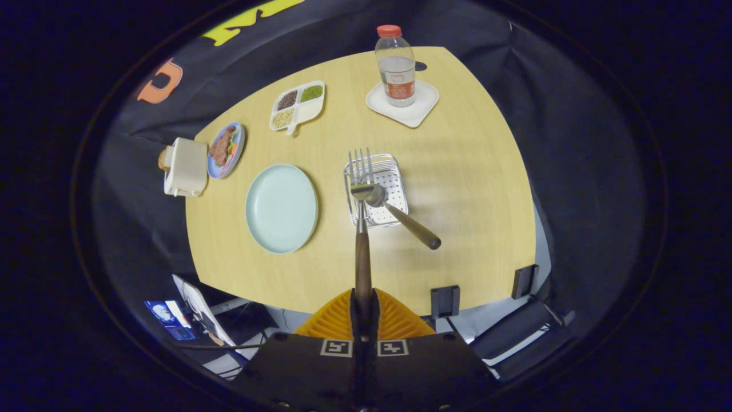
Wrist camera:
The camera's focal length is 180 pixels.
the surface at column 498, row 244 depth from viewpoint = 0.281 metres
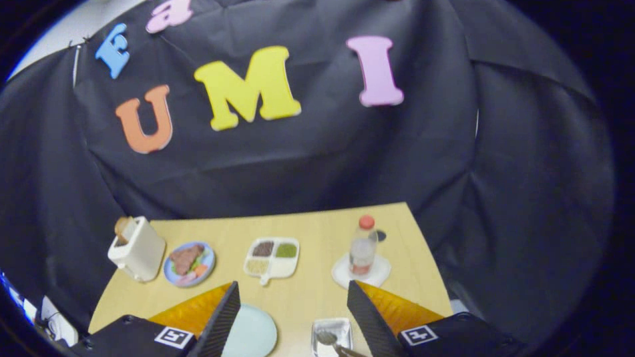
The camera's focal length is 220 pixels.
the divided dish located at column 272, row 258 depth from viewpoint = 0.589 metres
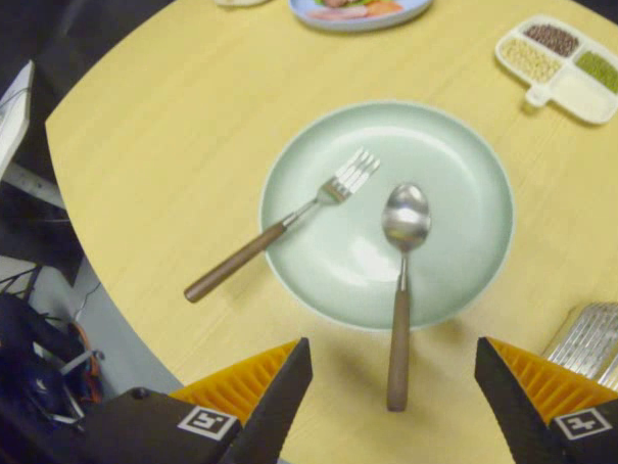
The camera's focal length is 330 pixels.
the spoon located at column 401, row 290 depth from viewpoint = 0.231 metres
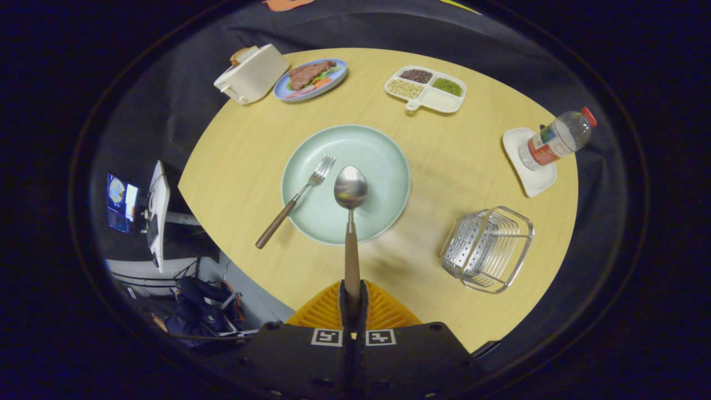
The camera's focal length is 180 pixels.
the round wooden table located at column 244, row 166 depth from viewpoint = 0.331 metres
